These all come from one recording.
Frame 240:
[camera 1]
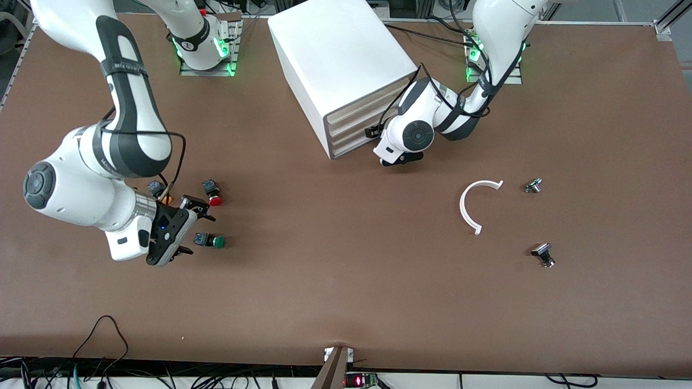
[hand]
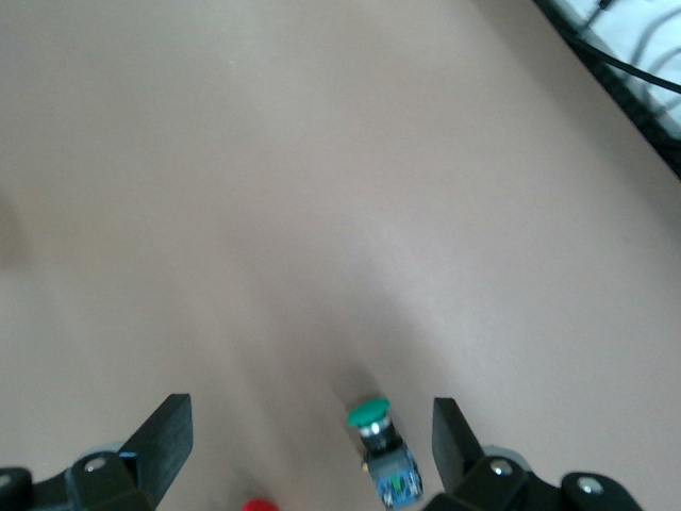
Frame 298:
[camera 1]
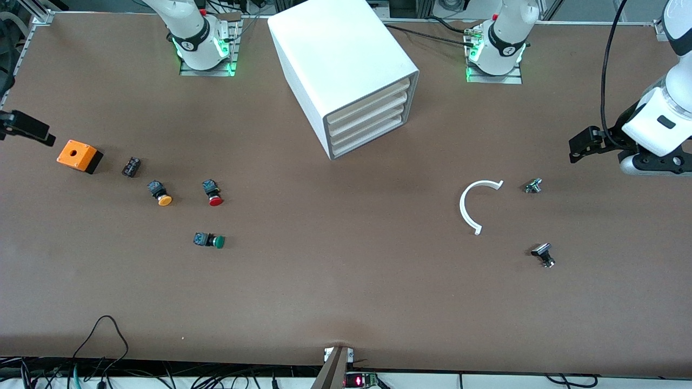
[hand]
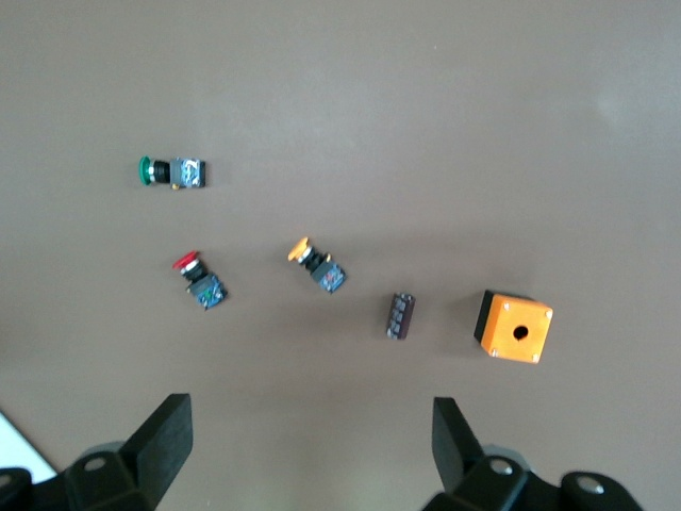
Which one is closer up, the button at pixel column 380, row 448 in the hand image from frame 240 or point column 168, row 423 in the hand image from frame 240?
point column 168, row 423 in the hand image from frame 240
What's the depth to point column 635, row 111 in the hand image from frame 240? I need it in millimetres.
354 millimeters
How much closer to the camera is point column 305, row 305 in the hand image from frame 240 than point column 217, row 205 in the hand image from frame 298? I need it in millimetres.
191 millimeters
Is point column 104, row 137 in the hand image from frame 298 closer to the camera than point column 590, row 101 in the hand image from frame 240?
no
